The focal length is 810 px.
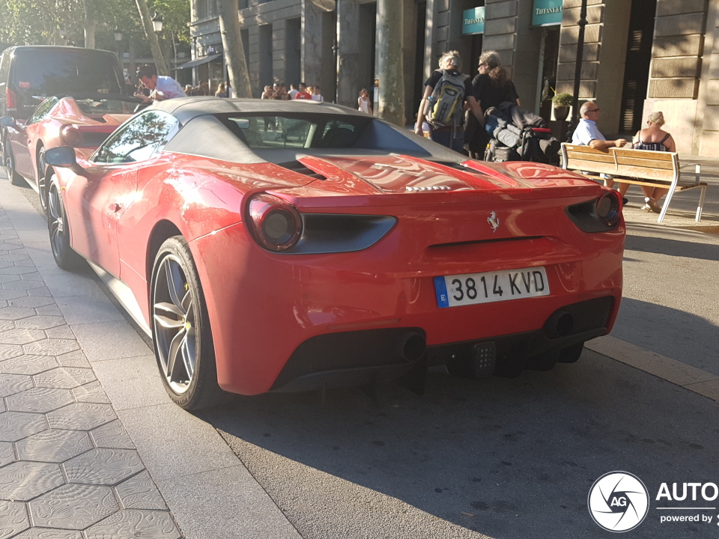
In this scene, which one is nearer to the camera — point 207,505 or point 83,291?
point 207,505

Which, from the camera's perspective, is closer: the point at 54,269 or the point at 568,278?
the point at 568,278

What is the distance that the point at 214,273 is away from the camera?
3032 millimetres

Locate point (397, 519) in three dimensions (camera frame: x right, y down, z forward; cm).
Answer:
(12, 82, 266)

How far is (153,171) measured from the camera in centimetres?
388

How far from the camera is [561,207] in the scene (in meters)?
3.35

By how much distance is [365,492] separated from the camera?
9.33 ft

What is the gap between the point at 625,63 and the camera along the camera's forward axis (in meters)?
21.6

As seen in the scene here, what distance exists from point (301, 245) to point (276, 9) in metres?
37.9

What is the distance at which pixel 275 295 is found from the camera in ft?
9.36

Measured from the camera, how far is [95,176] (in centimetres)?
486

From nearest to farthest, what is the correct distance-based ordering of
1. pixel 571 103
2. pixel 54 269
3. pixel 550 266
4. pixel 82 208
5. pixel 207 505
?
pixel 207 505 < pixel 550 266 < pixel 82 208 < pixel 54 269 < pixel 571 103

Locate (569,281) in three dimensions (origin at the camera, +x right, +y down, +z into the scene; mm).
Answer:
(867, 48, 3348)

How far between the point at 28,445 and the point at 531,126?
6338 mm

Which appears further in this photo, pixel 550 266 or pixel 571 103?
pixel 571 103

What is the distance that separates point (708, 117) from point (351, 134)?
16.3m

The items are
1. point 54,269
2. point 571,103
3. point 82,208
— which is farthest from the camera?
point 571,103

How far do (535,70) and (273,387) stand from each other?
23.1 m

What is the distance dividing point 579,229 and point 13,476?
7.90 feet

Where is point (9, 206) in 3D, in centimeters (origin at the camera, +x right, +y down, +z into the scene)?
(-399, -71, 909)

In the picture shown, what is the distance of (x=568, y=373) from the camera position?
409 cm

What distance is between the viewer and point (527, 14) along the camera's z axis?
23846 millimetres

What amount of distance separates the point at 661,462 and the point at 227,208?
75.4 inches
